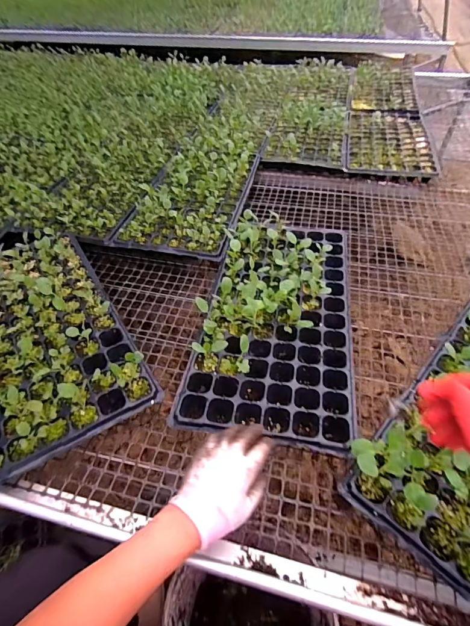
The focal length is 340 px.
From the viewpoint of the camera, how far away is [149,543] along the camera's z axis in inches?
14.21

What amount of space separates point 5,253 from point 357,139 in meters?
1.090

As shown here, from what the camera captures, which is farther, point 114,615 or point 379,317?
point 379,317

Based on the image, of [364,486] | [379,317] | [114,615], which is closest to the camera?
[114,615]

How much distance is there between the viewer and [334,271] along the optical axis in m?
0.731

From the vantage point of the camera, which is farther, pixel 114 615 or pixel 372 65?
pixel 372 65

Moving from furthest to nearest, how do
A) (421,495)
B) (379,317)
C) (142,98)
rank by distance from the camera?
1. (142,98)
2. (379,317)
3. (421,495)

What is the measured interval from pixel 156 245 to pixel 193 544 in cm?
61.9

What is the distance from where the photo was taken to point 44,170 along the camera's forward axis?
1022 mm

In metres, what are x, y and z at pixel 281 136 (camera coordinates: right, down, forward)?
(0.159, -0.600, 1.165)

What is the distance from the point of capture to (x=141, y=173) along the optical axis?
3.293ft

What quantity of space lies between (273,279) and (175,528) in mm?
476

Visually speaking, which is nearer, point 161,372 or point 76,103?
point 161,372

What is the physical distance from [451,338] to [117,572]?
0.610 m

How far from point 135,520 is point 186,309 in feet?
1.281

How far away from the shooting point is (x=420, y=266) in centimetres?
119.7

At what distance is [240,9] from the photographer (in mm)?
2207

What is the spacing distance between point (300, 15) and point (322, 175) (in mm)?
1671

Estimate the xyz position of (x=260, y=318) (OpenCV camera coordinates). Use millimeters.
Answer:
(48, 11, 643)

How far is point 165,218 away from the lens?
857mm

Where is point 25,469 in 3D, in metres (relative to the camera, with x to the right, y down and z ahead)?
(-0.284, 0.212, 0.465)

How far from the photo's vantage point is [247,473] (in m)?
0.398

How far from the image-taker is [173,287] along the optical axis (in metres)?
0.773
